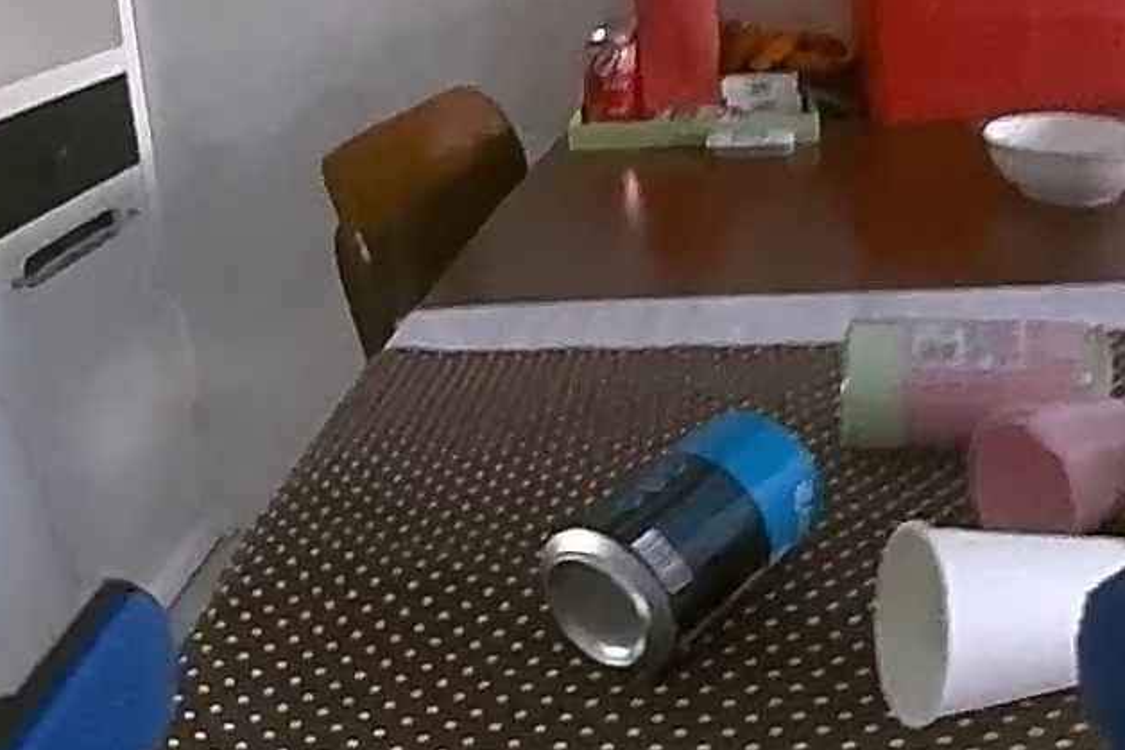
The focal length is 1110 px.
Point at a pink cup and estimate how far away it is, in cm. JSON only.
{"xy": [1056, 460], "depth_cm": 43.6}
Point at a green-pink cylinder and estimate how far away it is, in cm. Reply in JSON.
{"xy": [971, 382], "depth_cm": 51.3}
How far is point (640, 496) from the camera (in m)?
0.416
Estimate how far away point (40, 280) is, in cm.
133.9
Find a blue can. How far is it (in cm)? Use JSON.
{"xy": [688, 537], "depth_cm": 40.0}
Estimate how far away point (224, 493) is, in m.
1.834
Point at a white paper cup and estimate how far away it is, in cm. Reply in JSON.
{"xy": [989, 636], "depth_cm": 33.8}
